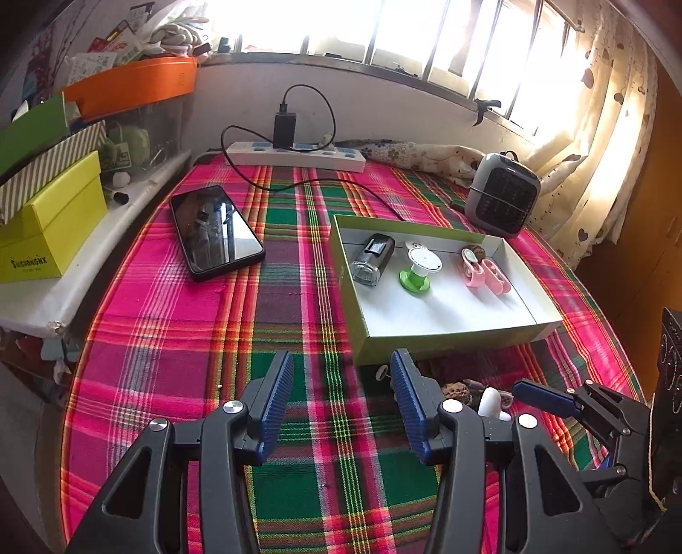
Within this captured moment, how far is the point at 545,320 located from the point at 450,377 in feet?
0.54

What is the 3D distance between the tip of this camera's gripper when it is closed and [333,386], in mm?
50

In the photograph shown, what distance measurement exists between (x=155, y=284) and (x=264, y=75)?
48.1cm

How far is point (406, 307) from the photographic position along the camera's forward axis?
231mm

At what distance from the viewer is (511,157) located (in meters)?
0.37

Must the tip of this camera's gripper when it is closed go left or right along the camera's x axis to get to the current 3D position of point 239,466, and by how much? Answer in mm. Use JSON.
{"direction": "left", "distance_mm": 28}

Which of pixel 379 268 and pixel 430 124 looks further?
pixel 430 124

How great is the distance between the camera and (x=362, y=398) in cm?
16.6

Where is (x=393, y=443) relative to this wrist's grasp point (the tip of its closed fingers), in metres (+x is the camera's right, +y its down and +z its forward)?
(0.034, 0.065, 0.016)

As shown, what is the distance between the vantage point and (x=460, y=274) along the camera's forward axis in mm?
285

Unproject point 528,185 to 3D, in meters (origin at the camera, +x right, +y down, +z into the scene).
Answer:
(0.303, -0.168, 0.320)

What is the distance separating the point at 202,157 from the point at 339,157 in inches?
10.52

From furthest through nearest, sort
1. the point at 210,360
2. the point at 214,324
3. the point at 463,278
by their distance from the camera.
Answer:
the point at 463,278
the point at 214,324
the point at 210,360

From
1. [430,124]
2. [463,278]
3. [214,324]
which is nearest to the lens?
[214,324]

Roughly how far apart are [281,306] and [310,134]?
0.46 m

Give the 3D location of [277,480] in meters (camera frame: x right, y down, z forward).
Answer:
(-0.036, 0.110, 0.118)

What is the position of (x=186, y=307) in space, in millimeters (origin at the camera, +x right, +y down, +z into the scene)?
(-125, 14, 187)

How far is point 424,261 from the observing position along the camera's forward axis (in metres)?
0.23

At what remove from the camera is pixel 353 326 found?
0.18m

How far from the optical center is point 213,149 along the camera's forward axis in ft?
1.52

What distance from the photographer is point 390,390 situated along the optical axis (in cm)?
17.4

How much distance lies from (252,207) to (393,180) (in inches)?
11.43

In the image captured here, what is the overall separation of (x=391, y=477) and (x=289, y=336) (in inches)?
4.84

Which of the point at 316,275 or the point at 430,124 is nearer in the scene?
the point at 316,275

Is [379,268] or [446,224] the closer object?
[379,268]

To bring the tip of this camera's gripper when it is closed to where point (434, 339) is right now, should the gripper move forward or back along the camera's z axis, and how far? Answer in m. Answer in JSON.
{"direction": "forward", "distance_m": 0.040}

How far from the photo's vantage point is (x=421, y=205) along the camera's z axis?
40.5 centimetres
